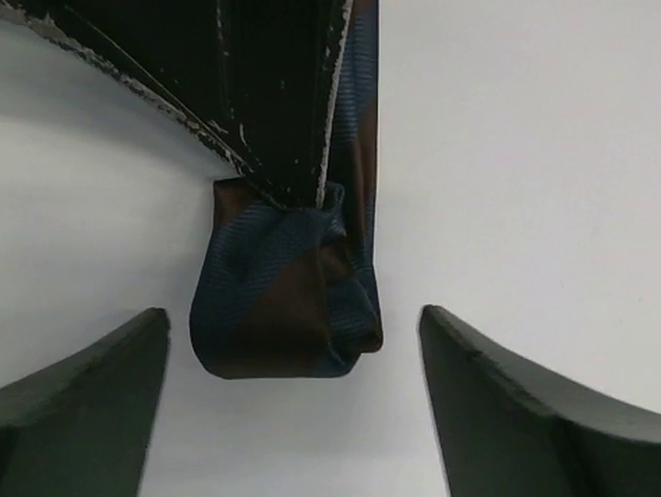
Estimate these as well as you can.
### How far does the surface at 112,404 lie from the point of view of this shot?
~10.3 centimetres

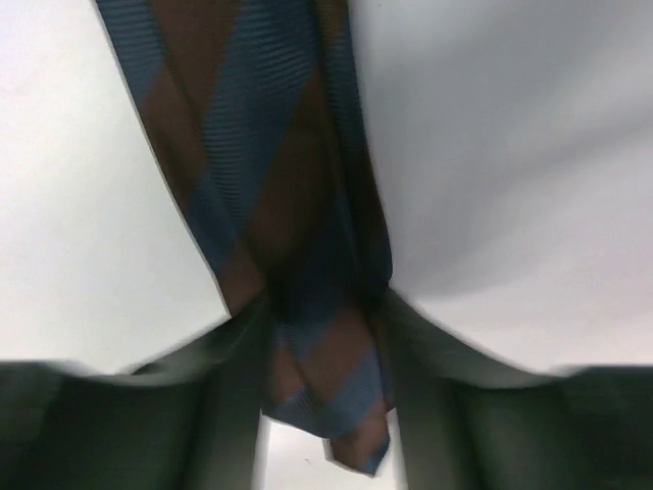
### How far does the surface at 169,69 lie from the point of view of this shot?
~10.3 centimetres

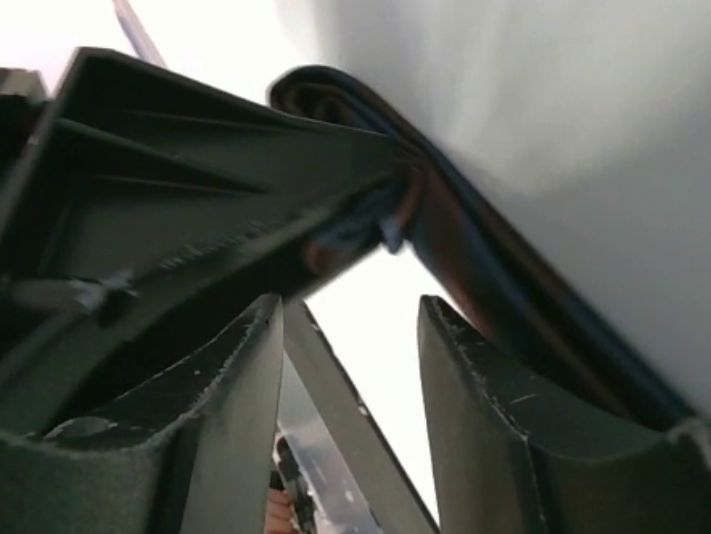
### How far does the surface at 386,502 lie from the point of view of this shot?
~38.2 centimetres

